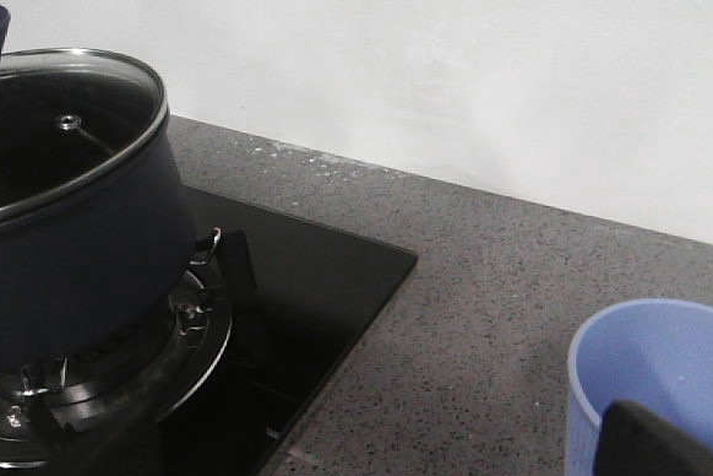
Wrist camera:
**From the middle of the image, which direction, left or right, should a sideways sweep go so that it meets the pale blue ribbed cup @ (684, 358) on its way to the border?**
right

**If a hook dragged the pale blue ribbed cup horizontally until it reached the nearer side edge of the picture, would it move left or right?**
right

